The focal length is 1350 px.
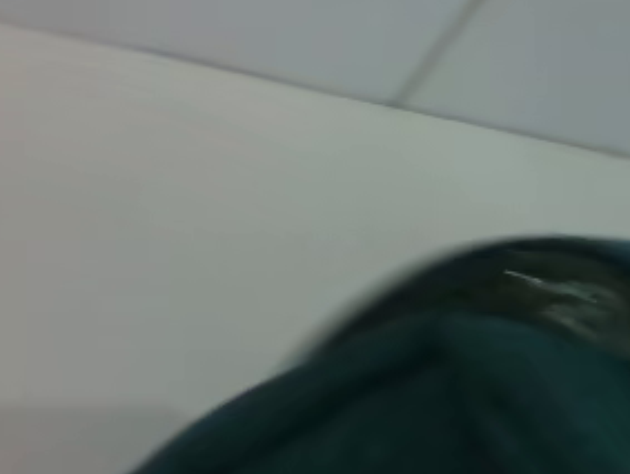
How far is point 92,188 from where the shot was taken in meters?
0.402

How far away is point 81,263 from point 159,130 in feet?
0.221

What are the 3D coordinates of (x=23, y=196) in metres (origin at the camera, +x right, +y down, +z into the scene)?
(-0.080, -0.010, 0.386)

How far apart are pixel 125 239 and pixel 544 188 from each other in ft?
0.631

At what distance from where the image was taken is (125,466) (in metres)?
0.343

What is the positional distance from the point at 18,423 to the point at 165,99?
5.55 inches

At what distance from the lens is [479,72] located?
0.502m

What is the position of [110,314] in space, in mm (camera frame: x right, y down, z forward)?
(-55, 21, 374)

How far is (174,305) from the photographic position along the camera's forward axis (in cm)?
38.8

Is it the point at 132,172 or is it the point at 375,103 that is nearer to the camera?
the point at 132,172

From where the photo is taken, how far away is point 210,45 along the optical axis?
459 millimetres

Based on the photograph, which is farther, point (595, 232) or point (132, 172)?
point (595, 232)

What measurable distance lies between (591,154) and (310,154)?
0.146 meters

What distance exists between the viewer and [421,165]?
0.492m

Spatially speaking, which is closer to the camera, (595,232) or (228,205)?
(228,205)

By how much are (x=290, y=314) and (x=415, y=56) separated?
123mm

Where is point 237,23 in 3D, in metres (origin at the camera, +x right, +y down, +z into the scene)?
(-0.025, -0.069, 0.453)

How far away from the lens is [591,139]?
1.804ft

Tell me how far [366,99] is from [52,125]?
0.131 m

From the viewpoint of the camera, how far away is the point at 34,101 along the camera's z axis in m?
0.412

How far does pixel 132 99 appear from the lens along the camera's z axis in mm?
435
